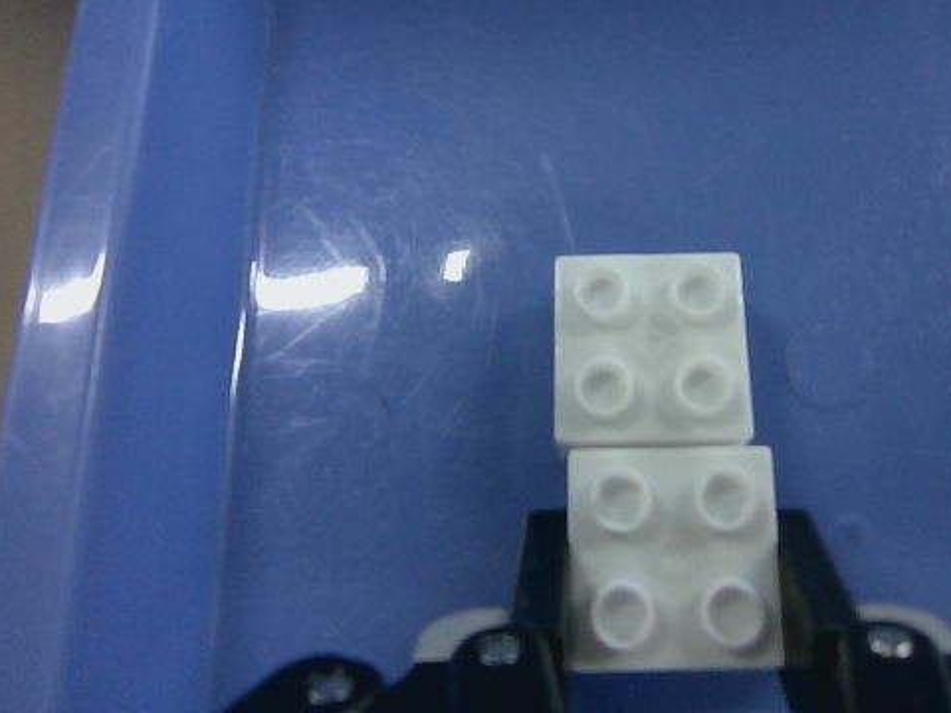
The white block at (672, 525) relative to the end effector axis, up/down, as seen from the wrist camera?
up by 0.7 in
